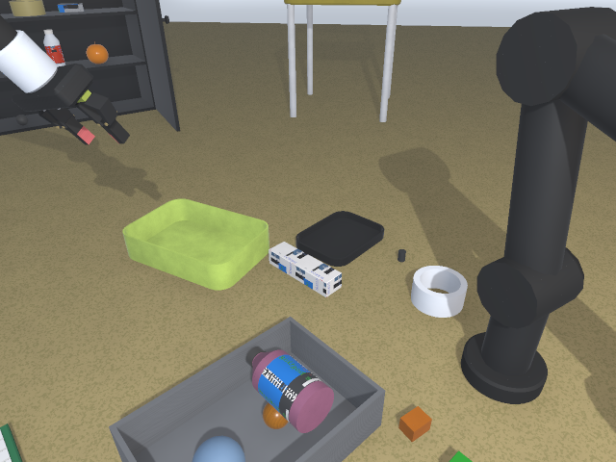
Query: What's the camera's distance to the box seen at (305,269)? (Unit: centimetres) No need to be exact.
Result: 91 cm
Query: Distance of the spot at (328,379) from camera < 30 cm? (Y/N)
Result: N
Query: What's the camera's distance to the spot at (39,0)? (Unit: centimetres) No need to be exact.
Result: 167 cm
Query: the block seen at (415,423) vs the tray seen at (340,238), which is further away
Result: The tray
